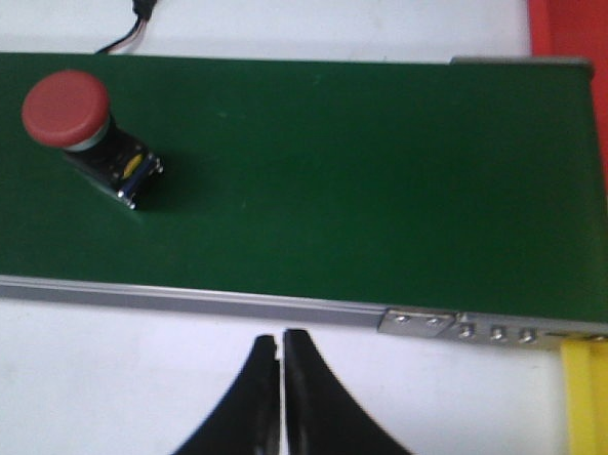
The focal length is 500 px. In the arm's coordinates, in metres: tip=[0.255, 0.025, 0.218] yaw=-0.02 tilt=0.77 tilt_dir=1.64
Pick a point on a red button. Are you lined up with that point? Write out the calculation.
Red button: pixel (67, 107)
Where the gripper would land if lowered vertically: (315, 412)
Gap right in the image ≈ -0.094 m
Gap up in the image ≈ 0.118 m
Image right, in the arm's axes = (cos(yaw), sin(yaw)) = (cos(-0.02), sin(-0.02)) = (1.000, -0.020)
Image up, in the arm's axes = (-sin(yaw), cos(yaw)) = (0.020, 1.000)
Move = gap right × image right + gap up × image up = -0.094 × (1.000, -0.020) + 0.118 × (0.020, 1.000) = (-0.092, 0.120) m
New position = tip + move = (0.255, 0.025) + (-0.092, 0.120) = (0.163, 0.145) m
Length of the move = √((-0.092)² + 0.120²) = 0.151 m
Lined up (within 0.02 m)? 0.151 ≥ 0.02, so no
